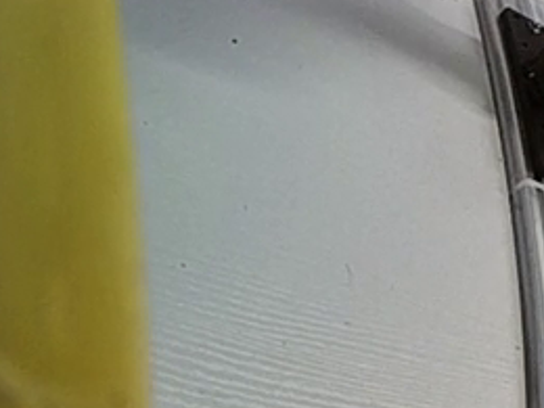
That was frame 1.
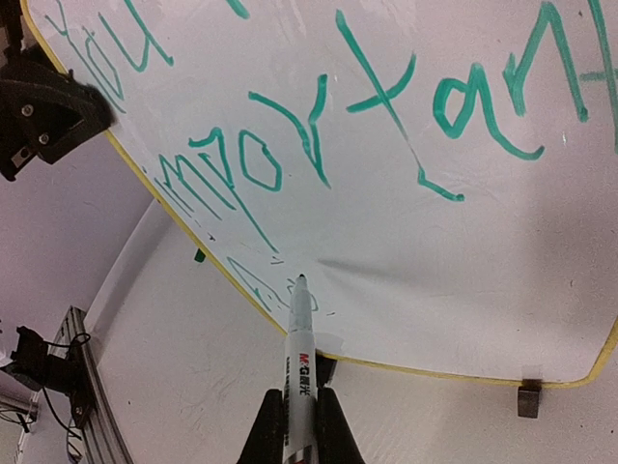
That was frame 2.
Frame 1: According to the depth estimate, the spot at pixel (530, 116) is 0.59 m from the camera.
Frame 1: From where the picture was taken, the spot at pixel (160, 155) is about 0.41 m away.
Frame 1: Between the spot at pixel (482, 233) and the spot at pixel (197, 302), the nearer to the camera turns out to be the spot at pixel (197, 302).
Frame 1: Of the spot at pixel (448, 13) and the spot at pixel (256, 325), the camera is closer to the spot at pixel (256, 325).
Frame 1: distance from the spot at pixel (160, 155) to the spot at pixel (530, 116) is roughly 0.34 m
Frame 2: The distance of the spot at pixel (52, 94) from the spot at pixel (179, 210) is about 0.09 m.
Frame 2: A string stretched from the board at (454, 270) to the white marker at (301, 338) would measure 0.06 m.
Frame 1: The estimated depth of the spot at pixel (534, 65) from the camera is 0.61 m.
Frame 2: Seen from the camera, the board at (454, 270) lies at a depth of 0.11 m.
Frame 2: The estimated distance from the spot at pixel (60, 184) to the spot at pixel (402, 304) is 0.67 m.
